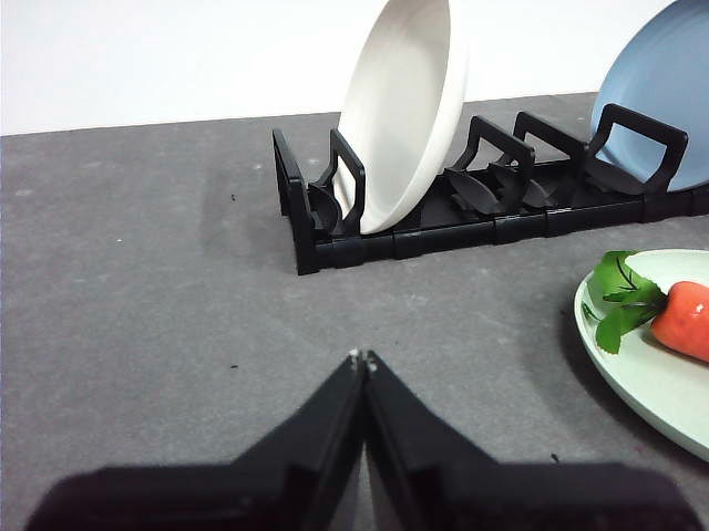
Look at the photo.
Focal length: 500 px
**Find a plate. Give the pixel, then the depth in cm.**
(643,371), 29.4 cm

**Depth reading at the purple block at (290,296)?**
I can't answer that: there isn't a purple block in the photo.

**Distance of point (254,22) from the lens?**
I'd estimate 67.7 cm.

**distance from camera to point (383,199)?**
It's roughly 41.4 cm from the lens.

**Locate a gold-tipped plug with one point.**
I don't see the gold-tipped plug anywhere in the frame.

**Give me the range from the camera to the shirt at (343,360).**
This photo doesn't show any shirt.

